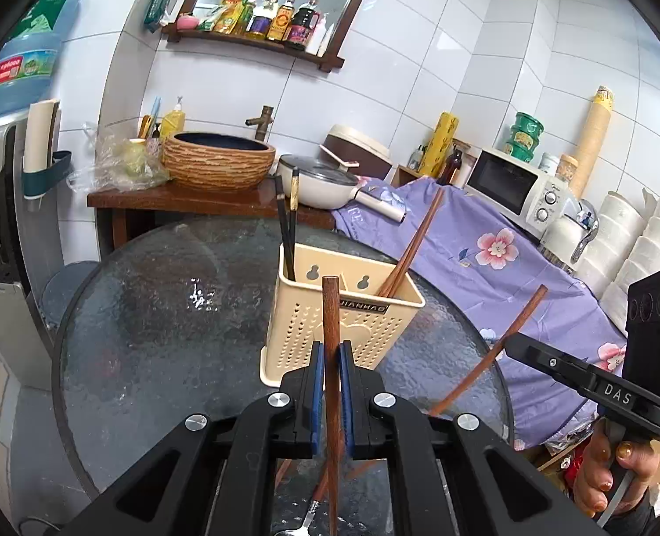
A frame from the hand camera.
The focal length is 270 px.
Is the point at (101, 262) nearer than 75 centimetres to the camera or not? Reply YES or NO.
YES.

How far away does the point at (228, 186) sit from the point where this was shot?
72.7 centimetres.

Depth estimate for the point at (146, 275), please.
36.8 centimetres.

